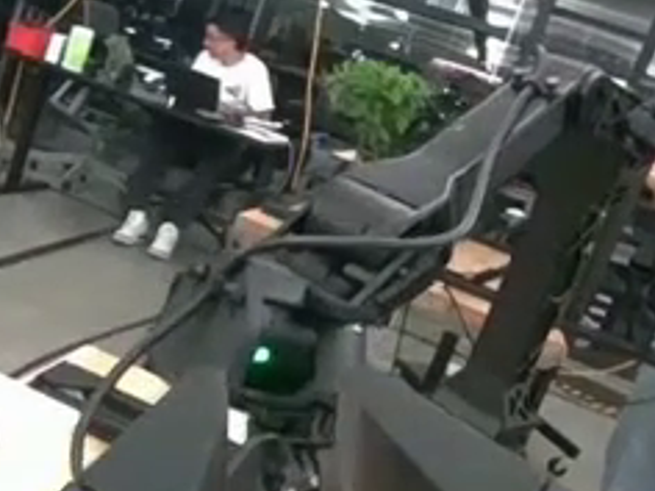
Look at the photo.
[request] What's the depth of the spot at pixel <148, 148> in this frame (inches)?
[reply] 165.5 inches
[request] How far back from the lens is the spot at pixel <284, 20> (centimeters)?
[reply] 442.1 centimeters
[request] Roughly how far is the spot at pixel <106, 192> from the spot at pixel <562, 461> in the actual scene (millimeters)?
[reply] 2621 millimeters
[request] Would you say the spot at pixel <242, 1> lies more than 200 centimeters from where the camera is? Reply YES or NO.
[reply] YES
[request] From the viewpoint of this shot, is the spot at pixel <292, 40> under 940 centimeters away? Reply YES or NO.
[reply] YES
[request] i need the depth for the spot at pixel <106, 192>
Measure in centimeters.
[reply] 470.2 centimeters
